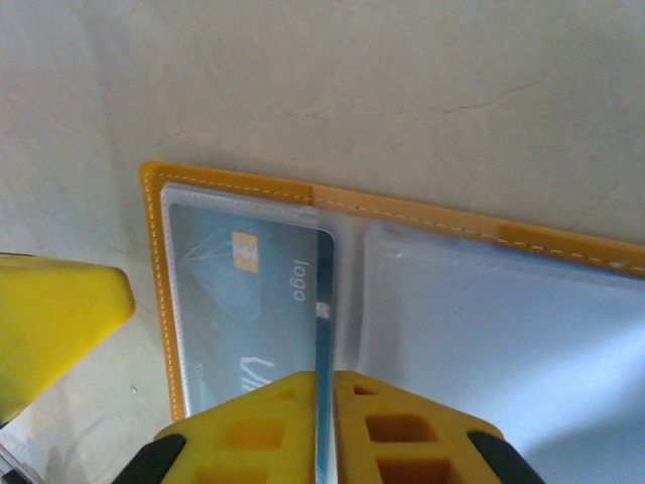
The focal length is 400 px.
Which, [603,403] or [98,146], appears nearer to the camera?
[603,403]

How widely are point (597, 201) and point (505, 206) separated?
1.5cm

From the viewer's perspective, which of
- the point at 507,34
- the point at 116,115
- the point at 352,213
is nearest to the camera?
the point at 507,34

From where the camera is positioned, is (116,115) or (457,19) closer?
(457,19)

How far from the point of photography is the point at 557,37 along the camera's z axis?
0.07 metres

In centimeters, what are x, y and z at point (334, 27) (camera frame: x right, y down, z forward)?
(0.4, -4.7, 8.5)

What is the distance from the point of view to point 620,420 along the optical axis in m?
0.07

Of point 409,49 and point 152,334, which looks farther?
point 152,334

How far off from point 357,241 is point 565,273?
4.1 cm

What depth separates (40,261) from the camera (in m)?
0.11

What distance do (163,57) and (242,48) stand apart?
3.1 cm

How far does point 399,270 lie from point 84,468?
285 mm

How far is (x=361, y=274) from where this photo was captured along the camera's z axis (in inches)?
3.60

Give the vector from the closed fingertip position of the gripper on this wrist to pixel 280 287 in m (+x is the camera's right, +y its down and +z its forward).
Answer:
(-0.011, -0.023, 0.013)

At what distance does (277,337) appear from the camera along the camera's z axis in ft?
0.37

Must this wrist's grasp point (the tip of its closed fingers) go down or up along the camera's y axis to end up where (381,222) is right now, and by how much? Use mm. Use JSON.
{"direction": "up", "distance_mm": 40}

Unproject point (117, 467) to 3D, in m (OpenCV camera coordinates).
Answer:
(-0.116, 0.130, 0.227)

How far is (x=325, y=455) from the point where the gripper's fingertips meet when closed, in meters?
0.03

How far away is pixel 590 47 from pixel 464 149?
25mm

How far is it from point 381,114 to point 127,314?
0.287 ft

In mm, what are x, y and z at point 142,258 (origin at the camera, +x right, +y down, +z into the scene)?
(-67, 6, 151)

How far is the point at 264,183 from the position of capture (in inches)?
4.11

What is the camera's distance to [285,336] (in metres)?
0.11

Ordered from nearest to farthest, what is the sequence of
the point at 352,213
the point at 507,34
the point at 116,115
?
1. the point at 507,34
2. the point at 352,213
3. the point at 116,115

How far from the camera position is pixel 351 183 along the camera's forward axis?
0.306 feet

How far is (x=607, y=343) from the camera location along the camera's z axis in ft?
0.22

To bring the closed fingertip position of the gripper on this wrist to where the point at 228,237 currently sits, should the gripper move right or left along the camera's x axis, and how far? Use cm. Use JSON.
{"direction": "left", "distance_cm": 2.7}
